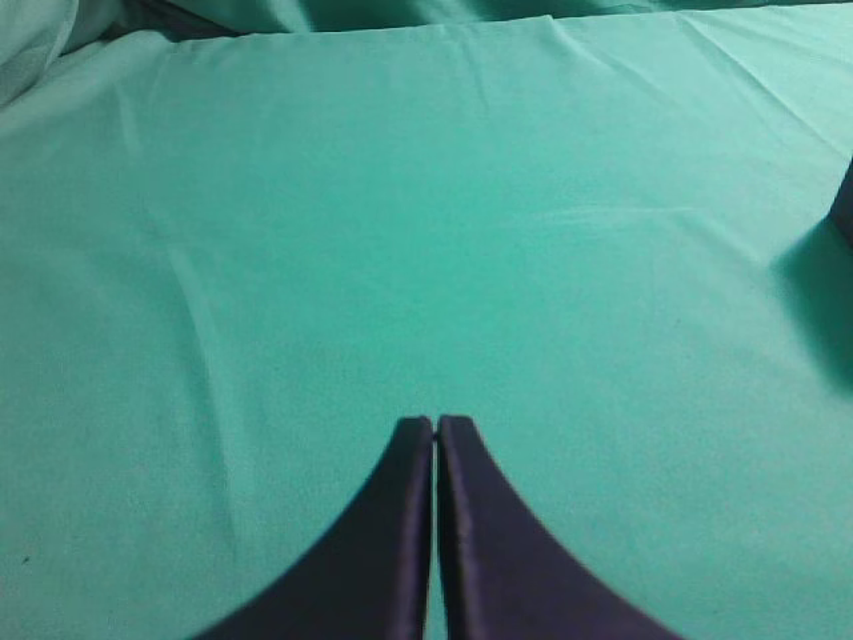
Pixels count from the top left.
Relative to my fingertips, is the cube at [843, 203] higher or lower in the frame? Higher.
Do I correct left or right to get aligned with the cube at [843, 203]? Right.
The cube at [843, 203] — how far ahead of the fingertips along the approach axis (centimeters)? 26.5 cm.
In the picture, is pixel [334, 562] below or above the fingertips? Below.
